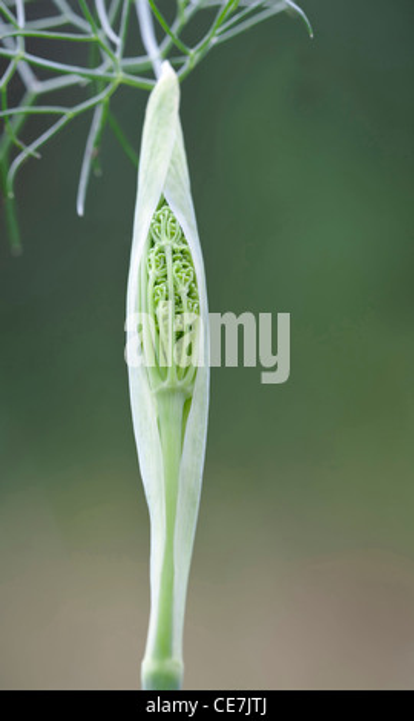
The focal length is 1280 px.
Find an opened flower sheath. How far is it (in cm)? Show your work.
Position in the image: (167, 372)
Opposite edges: (167, 63), (172, 684)
Span in the image = √((172 − 167)² + (684 − 63)²) = 621 px
Real span ≈ 7.2 cm
Distance from the camera = focal length × real span / span in the image = 1280 × 7.2 / 621 = 14.8 cm
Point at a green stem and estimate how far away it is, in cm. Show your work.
Position in the image: (164, 583)
Opposite edges: (161, 688), (174, 390)
Span in the image = √((174 − 161)² + (688 − 390)²) = 298 px
Real span ≈ 3.3 cm
Distance from the camera = focal length × real span / span in the image = 1280 × 3.3 / 298 = 14.2 cm
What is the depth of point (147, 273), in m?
0.15
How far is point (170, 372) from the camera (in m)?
0.15
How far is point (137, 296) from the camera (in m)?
0.15
